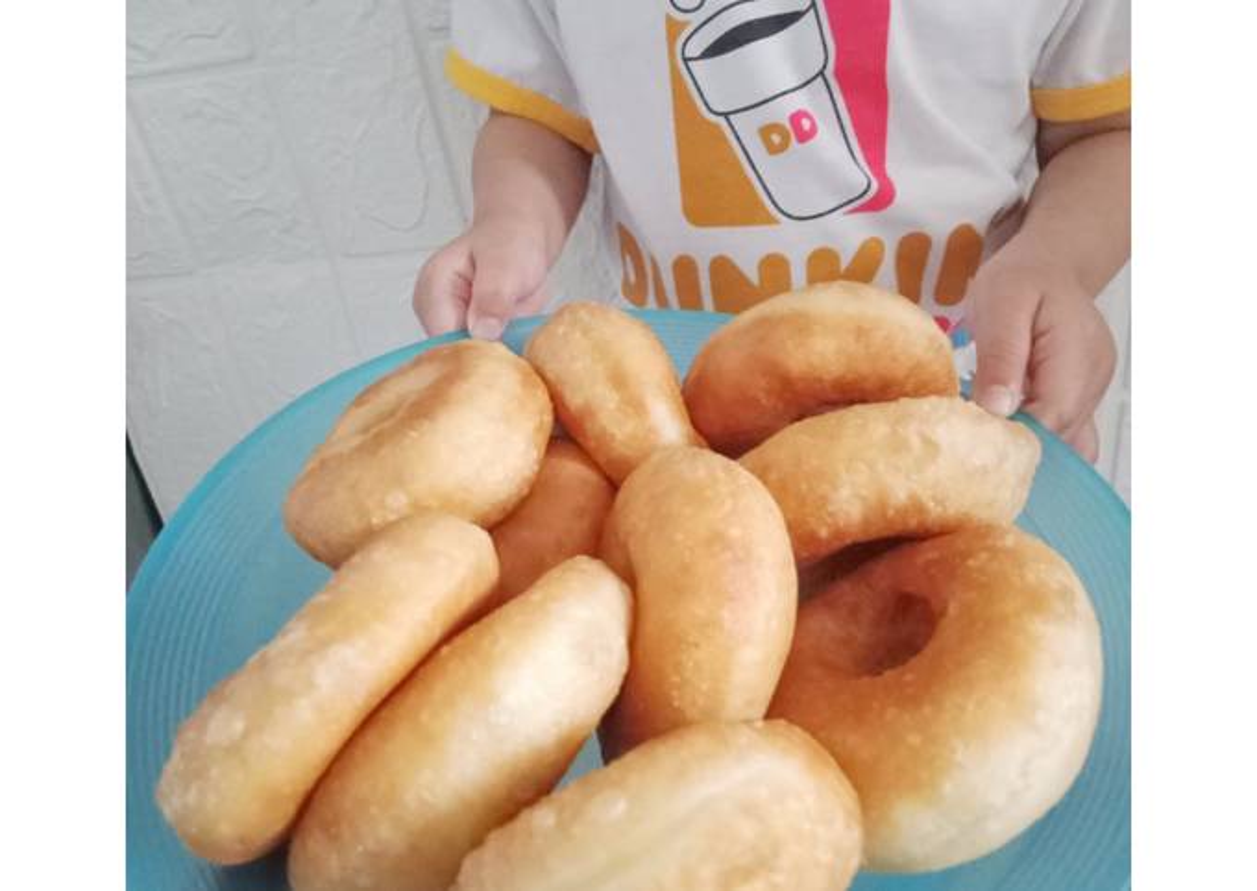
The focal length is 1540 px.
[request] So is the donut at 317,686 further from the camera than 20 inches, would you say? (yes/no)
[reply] No
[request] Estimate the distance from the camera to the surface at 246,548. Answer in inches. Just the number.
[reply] 15.6
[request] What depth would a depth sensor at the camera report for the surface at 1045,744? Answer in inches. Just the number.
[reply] 12.3
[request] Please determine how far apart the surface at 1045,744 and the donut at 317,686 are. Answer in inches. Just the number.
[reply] 5.8
